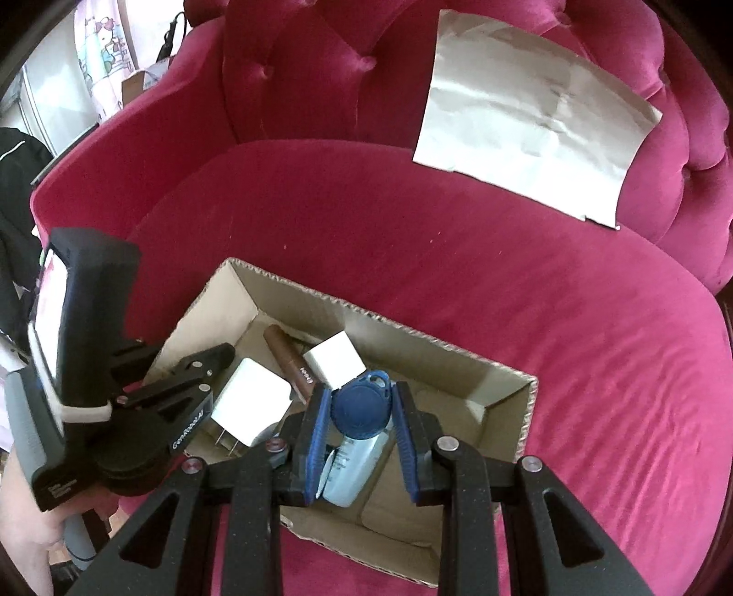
the round blue key fob at pixel (362, 408) camera range (inches) = 4.6
pixel (500, 299) camera distance (inches) = 8.8
point-to-point distance pixel (233, 96)–the round blue key fob at pixel (362, 408) (inches) = 22.7
foreground pick, pixel (343, 367) vs pixel (459, 92) = pixel (343, 367)
line length pixel (270, 237) to pixel (500, 299) (inches) = 9.2
pixel (467, 254)–pixel (412, 457) distance (inches) = 8.7
pixel (467, 254) z distance from camera (inches) = 9.8
closer to camera (pixel (412, 457) vs pixel (270, 237)) = pixel (412, 457)
